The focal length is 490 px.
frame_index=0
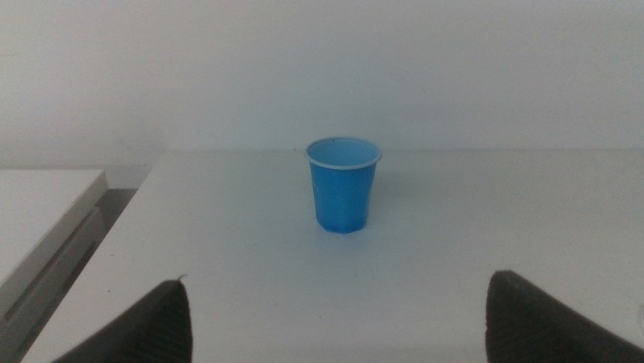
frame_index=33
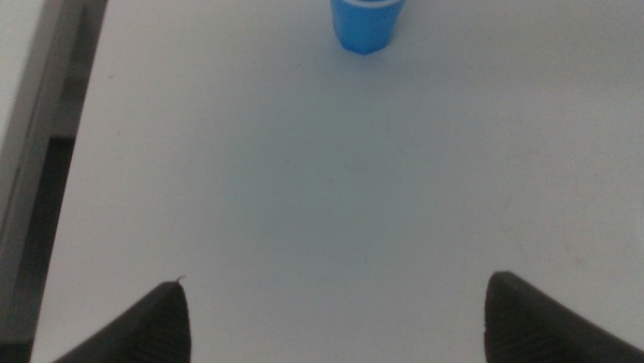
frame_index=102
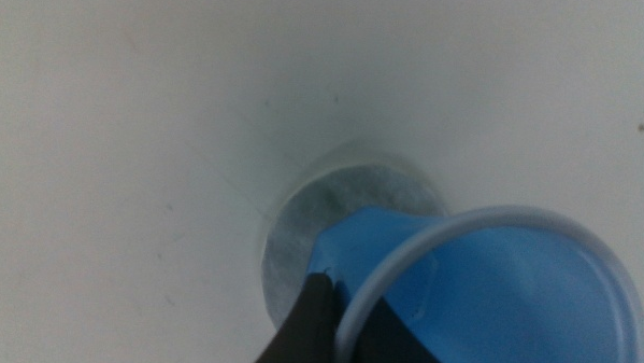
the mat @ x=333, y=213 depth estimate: 8.2 in.
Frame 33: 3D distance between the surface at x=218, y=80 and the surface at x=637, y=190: 13.2 in.
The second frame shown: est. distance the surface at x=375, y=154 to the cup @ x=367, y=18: 3.9 in.
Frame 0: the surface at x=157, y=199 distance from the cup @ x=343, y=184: 8.9 in.
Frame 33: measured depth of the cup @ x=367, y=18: 13.8 in.
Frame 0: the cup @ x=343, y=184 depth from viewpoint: 16.9 in.
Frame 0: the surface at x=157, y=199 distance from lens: 21.1 in.
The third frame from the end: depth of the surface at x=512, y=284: 4.2 in.
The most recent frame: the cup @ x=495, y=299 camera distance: 7.2 in.
